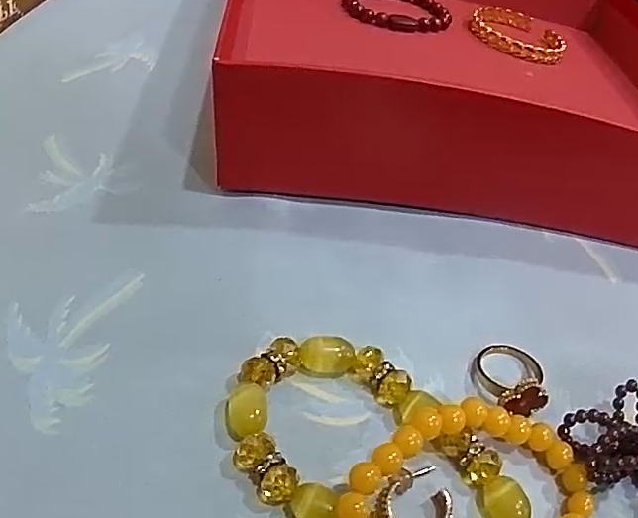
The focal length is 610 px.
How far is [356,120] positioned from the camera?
183mm

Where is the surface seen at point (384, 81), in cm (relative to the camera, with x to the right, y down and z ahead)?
(2.0, -5.2, 17.3)

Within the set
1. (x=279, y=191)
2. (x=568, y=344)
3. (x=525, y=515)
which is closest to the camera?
(x=525, y=515)

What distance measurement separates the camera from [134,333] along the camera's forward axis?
16.0 cm

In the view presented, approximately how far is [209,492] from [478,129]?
0.13 m

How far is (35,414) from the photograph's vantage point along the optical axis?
13.9cm

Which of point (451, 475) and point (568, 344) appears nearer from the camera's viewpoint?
point (451, 475)

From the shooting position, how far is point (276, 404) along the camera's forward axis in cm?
15.1

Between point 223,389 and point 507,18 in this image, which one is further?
point 507,18

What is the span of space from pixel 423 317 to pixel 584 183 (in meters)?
0.08

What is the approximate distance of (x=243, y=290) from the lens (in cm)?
17.6

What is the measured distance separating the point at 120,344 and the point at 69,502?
47 millimetres

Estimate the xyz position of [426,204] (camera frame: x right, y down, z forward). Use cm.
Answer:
(3.7, -1.9, 20.7)

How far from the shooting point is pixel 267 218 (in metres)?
0.20

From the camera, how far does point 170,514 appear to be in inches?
4.97

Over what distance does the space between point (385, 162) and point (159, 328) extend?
88 millimetres

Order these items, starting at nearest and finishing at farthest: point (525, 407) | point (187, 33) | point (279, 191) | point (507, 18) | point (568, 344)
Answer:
point (525, 407) → point (568, 344) → point (279, 191) → point (187, 33) → point (507, 18)

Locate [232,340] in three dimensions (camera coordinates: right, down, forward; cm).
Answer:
(-2.3, 2.2, 16.3)

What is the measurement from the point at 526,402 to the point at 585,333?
0.04 meters

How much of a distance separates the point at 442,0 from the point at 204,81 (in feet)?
0.65

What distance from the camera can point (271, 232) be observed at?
0.636 ft

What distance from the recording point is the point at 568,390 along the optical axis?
167 millimetres
